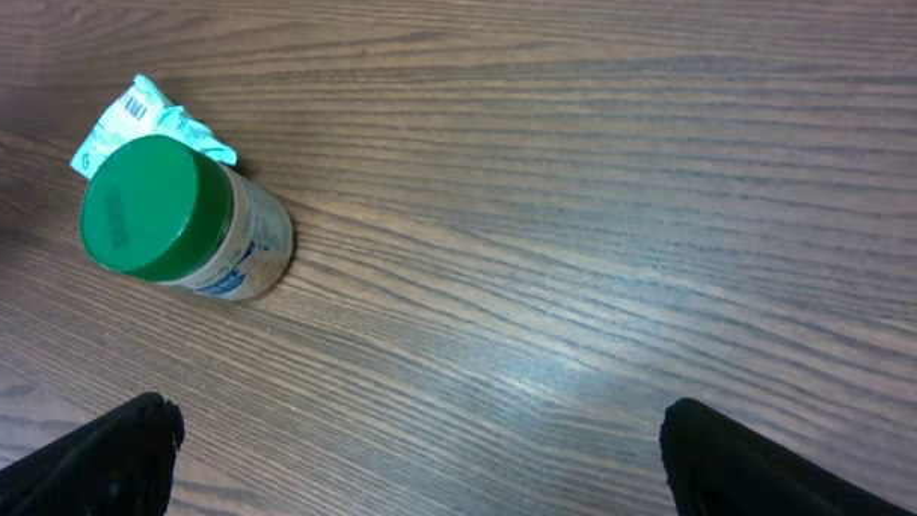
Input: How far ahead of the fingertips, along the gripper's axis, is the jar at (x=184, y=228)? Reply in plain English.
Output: The approach-axis offset between the TCP and the jar at (x=184, y=228) is 0.121 meters.
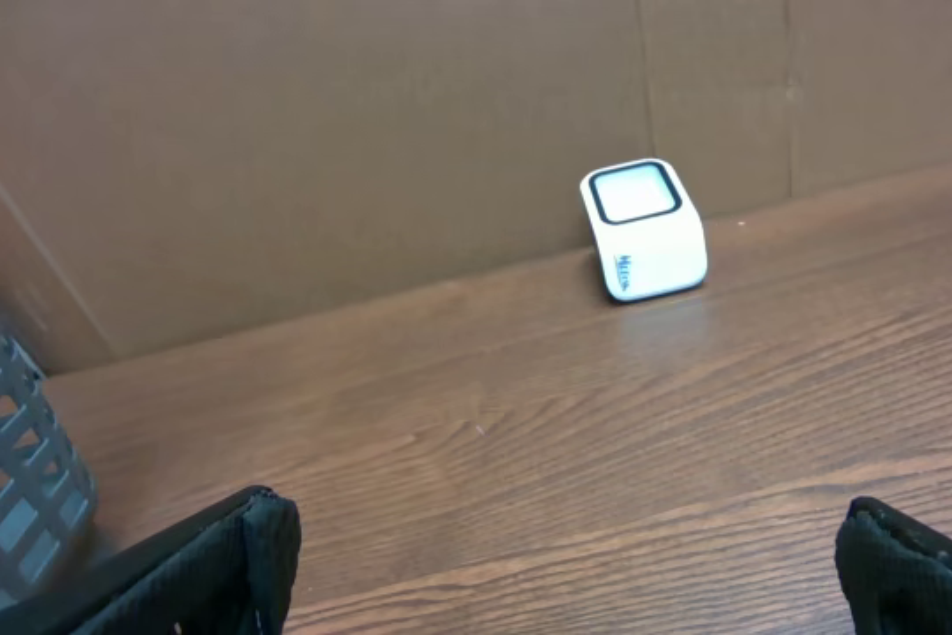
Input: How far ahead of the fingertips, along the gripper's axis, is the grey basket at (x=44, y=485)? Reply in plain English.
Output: The approach-axis offset between the TCP and the grey basket at (x=44, y=485) is 0.162 meters.
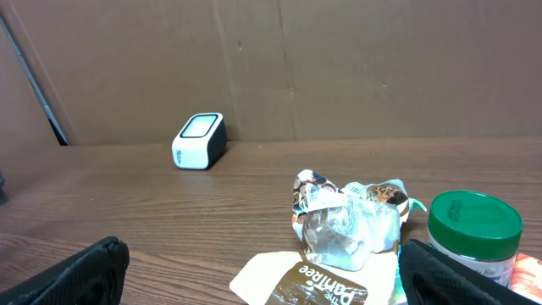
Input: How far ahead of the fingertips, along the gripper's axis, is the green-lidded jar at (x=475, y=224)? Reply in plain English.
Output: The approach-axis offset between the TCP and the green-lidded jar at (x=475, y=224) is 0.109 meters.
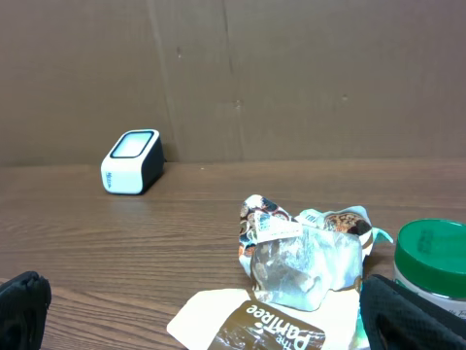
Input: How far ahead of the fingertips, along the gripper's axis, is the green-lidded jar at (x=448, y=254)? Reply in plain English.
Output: The approach-axis offset between the TCP and the green-lidded jar at (x=448, y=254) is 0.112 meters.
